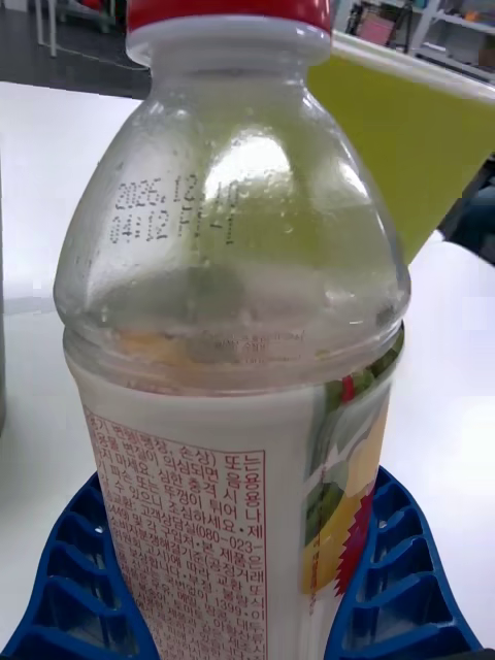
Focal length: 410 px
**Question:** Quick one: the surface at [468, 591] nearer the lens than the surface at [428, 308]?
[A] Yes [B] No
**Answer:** A

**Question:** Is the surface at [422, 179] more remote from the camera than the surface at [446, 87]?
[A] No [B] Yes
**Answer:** B

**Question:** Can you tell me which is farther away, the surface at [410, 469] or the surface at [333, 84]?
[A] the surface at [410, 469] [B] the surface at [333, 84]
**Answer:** A

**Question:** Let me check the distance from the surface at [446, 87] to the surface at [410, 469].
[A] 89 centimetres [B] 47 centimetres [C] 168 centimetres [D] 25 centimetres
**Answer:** D

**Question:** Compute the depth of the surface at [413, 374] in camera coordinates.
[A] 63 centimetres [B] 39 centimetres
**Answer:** B

